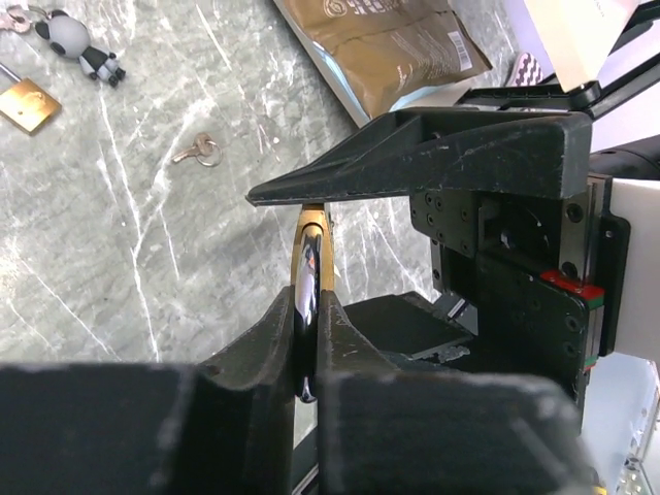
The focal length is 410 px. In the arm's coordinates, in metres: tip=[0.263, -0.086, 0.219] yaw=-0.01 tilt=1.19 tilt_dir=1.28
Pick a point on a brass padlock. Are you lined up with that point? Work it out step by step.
Brass padlock: pixel (26, 103)
Where the gripper would land if lowered vertically: (171, 317)
Gap right in the image: about -0.112 m
Gap up in the image: about 0.138 m
Image right, in the arm's axes = (cos(yaw), sin(yaw)) = (cos(-0.01), sin(-0.01)) = (1.000, -0.010)
Image up, in the arm's axes = (-sin(yaw), cos(yaw)) = (0.010, 1.000)
Move = gap right * image right + gap up * image up = -0.112 * (1.000, -0.010) + 0.138 * (0.010, 1.000) = (-0.111, 0.139) m
Goal = tip + move = (0.263, -0.086) + (-0.111, 0.139) = (0.152, 0.053) m
Distance to move = sqrt((-0.111)^2 + 0.139^2) = 0.178 m
Lined up (within 0.02 m)? 0.178 >= 0.02, so no
